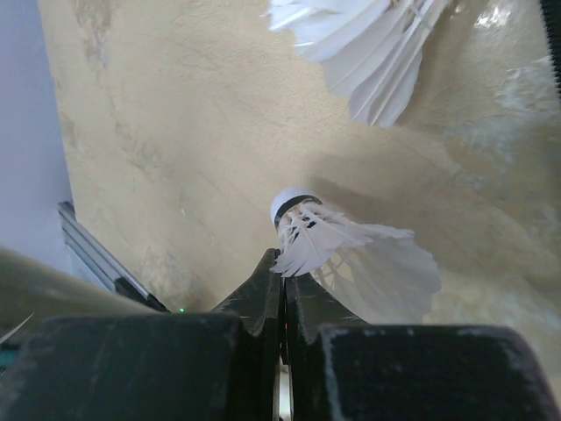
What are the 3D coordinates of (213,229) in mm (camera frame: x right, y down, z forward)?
(-62, 11, 287)

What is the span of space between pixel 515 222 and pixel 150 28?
281 mm

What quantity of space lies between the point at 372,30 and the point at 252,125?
124mm

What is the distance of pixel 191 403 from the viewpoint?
29mm

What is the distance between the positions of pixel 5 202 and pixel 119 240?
20.0 centimetres

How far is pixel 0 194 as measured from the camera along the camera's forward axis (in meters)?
0.471

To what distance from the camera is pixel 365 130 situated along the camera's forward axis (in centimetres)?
17.3

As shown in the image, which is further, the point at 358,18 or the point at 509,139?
the point at 509,139

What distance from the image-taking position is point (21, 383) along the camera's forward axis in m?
0.030

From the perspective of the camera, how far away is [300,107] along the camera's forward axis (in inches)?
7.67

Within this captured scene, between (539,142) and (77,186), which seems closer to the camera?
(539,142)

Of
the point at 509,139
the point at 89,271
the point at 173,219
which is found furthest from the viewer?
the point at 89,271

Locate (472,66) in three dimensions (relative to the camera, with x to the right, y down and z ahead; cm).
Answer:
(7.3, -5.9, 13.5)

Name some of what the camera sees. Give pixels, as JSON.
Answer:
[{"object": "white shuttlecock", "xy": [359, 254]}]

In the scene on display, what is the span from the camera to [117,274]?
18.16 inches

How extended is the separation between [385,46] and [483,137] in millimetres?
59

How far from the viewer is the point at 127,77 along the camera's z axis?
0.310 m

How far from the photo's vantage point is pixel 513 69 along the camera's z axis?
0.126 meters
